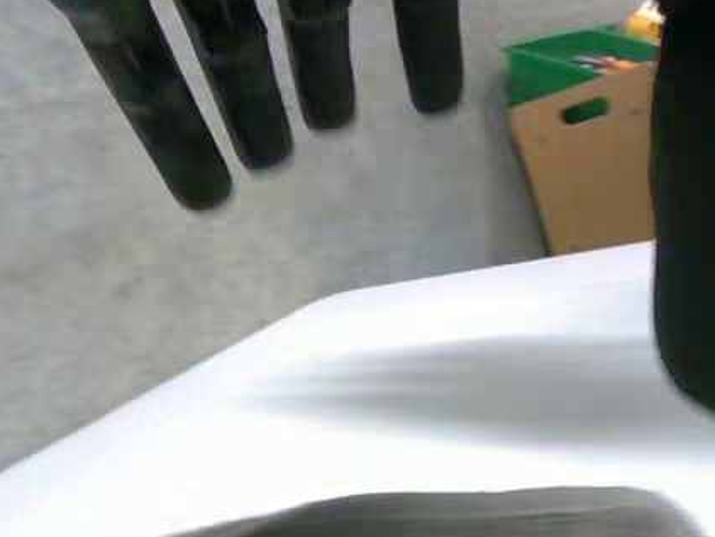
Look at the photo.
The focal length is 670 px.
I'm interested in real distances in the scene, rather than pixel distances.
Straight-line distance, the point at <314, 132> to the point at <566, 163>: 49.0 centimetres.
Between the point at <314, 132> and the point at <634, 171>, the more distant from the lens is the point at <634, 171>.
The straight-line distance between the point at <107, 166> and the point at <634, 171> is 82.6 centimetres.
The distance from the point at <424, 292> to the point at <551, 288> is 16.7 centimetres.
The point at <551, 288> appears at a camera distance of 56.2 centimetres.
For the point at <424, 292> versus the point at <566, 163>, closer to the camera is the point at <424, 292>.
